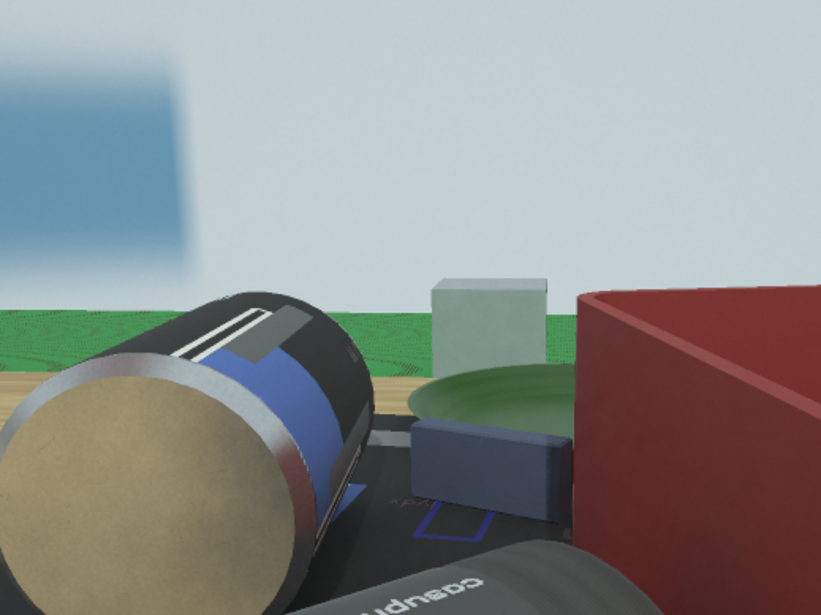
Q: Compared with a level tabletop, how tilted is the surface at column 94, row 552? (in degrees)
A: about 90°
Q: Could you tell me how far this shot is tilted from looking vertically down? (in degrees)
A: about 82°
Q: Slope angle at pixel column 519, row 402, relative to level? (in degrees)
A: about 2°
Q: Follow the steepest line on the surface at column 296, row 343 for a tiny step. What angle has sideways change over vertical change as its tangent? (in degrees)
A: about 51°
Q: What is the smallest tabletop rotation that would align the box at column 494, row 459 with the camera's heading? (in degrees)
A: about 57°
